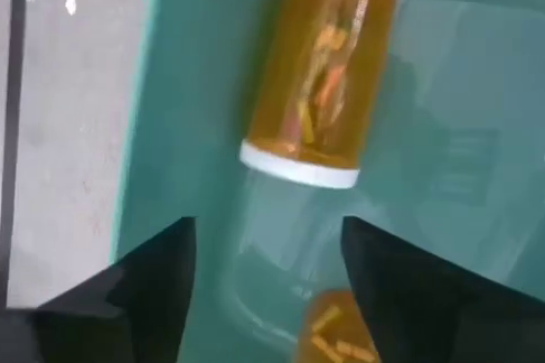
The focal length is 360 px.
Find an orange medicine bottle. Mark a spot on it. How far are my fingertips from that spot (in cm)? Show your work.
Where the fingertips would meet: at (271, 234), depth ≈ 11.0 cm
Orange medicine bottle: at (303, 145), depth ≈ 12.2 cm
Ahead = object depth - fingertip depth = 12.2 - 11.0 = 1.2 cm
Right of the fingertips ≈ 1.2 cm
Down from the fingertips ≈ -2.8 cm
Total distance = sqrt(ahead^2 + right^2 + down^2) = sqrt(1.2^2 + 1.2^2 + (-2.8)^2) = 3.3 cm
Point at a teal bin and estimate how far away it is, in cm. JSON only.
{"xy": [475, 185], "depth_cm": 14.0}
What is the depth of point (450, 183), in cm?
14.3
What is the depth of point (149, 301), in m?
0.07
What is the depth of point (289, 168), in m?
0.12
